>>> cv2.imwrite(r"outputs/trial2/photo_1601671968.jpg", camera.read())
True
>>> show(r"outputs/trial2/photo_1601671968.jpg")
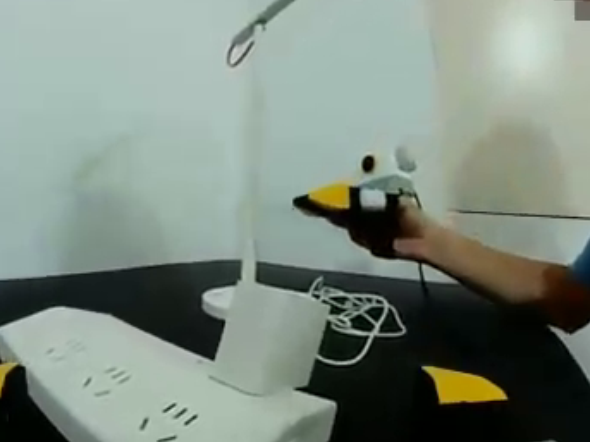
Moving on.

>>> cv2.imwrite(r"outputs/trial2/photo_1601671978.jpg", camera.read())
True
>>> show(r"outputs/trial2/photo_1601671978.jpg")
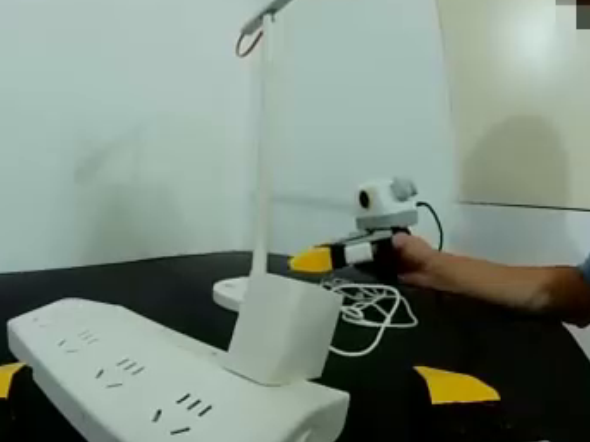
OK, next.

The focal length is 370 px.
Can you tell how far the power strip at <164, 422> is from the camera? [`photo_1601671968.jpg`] 0.126 m.
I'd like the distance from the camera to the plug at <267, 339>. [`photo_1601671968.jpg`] 0.163 m.
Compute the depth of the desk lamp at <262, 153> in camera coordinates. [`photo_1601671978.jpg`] 0.465 m.
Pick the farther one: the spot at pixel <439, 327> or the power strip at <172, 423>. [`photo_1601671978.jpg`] The spot at pixel <439, 327>.
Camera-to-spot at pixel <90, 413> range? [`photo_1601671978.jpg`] 0.124 m.
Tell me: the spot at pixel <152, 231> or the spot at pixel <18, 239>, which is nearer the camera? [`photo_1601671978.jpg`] The spot at pixel <18, 239>.
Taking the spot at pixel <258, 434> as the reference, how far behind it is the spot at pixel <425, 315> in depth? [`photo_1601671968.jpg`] 0.333 m.
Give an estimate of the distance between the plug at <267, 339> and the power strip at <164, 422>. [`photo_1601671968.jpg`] 0.060 m.
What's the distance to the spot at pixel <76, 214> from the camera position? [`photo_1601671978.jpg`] 0.515 m.
